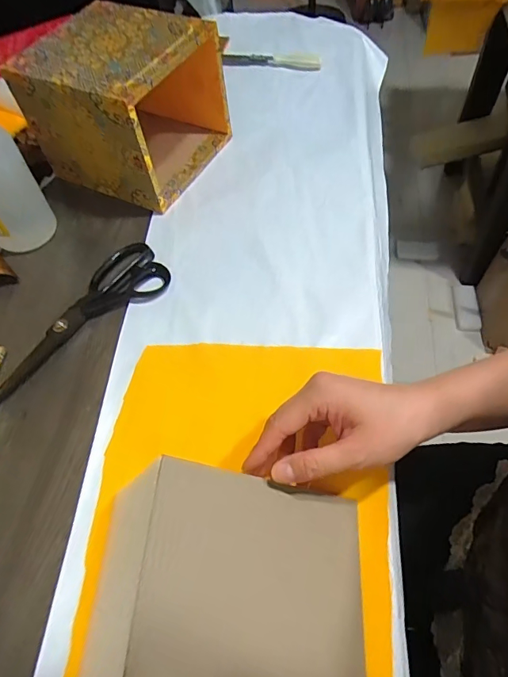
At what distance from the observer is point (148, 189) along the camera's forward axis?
54.6cm

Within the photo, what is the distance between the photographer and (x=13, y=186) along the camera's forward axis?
51.0 centimetres

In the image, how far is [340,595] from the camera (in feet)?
1.06

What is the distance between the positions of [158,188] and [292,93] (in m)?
0.32

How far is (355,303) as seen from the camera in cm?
46.6

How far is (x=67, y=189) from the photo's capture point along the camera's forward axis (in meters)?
0.60

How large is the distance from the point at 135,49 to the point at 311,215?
263mm

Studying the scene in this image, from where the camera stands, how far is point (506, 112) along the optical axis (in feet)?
4.28

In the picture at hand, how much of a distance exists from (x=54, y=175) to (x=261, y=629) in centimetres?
60.2

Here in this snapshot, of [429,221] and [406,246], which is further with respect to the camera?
[429,221]

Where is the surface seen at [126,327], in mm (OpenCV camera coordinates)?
(-135, -12, 475)

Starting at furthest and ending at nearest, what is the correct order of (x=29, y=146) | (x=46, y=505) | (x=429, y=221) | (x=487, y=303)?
(x=429, y=221) > (x=487, y=303) > (x=29, y=146) > (x=46, y=505)

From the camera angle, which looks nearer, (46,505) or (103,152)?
(46,505)

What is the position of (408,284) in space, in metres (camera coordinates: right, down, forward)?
(0.469, -0.164, 1.352)

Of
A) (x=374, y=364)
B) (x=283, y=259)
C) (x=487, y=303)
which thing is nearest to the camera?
(x=374, y=364)

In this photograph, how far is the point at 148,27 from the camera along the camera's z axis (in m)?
0.53

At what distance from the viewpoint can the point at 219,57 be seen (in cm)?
54.8

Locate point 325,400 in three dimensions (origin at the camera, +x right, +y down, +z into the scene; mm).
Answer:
(51, 44, 315)

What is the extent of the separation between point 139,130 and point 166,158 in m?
0.11

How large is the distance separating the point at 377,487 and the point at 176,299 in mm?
282

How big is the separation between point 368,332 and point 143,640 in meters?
0.32

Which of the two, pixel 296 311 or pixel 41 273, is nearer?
pixel 296 311

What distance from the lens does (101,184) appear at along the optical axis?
58.4 cm
